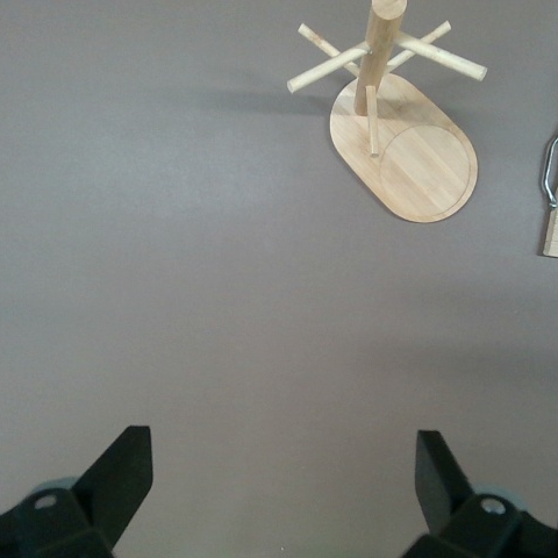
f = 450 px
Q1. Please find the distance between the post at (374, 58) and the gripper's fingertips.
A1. 34.7 cm.

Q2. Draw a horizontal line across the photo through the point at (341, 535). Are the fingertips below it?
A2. No.

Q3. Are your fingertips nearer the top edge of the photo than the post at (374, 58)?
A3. No.

